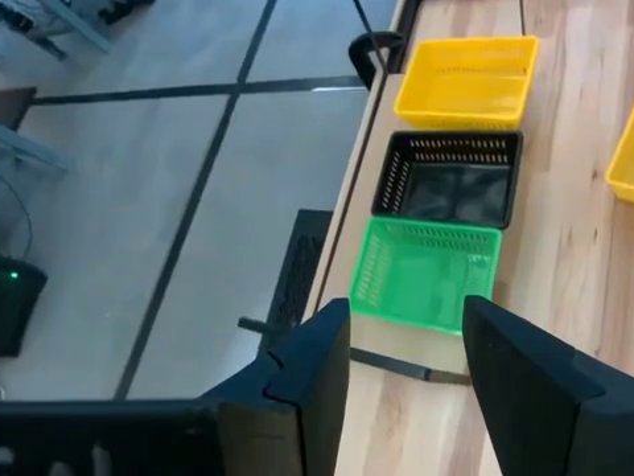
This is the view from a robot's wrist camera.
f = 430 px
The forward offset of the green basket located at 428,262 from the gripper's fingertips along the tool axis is 38 centimetres.
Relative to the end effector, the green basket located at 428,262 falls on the right.
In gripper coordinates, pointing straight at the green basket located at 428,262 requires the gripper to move down.
